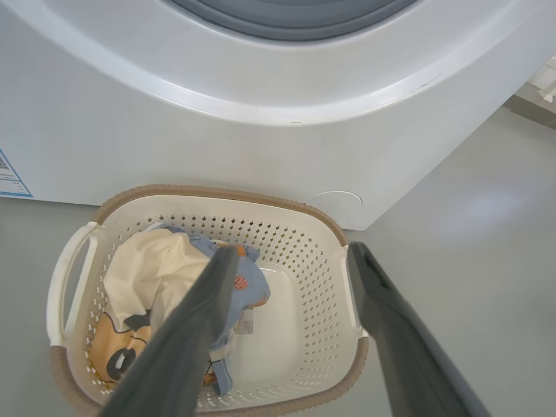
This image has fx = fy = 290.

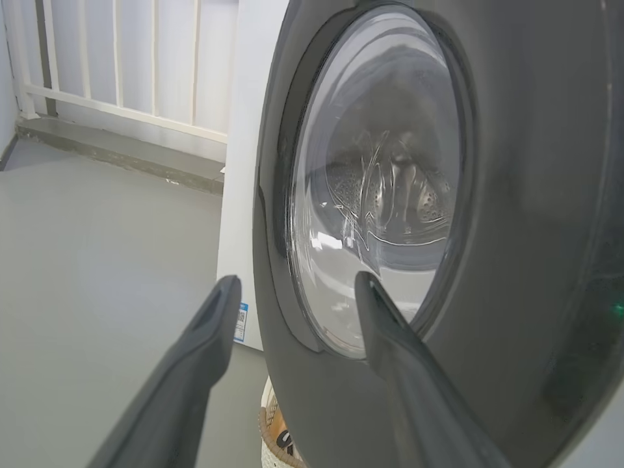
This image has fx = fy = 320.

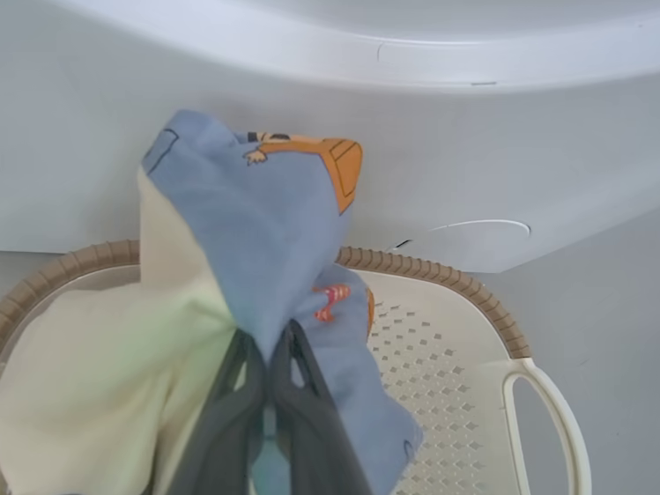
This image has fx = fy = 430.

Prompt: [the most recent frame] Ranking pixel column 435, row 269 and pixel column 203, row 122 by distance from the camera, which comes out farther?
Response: pixel column 435, row 269

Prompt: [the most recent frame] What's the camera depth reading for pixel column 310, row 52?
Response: 15.4cm

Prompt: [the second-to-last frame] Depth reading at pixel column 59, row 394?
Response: 50.8cm

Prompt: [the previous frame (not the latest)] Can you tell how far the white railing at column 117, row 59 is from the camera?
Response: 125.9cm

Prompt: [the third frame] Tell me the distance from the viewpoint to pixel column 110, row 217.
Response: 22.7cm

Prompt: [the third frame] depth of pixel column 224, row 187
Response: 11.1cm

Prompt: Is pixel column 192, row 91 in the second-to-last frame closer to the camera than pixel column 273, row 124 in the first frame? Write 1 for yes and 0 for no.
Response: 0

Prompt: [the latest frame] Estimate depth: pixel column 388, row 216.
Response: 28.5cm

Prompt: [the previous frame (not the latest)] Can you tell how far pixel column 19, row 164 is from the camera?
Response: 117.6cm

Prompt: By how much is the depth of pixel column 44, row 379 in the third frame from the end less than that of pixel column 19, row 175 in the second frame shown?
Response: 79.9cm

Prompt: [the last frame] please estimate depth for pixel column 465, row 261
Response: 41.1cm

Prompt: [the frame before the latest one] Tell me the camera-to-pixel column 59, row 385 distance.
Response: 52.0cm

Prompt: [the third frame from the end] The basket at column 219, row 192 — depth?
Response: 34.4cm

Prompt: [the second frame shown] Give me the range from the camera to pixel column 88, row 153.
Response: 133.7cm

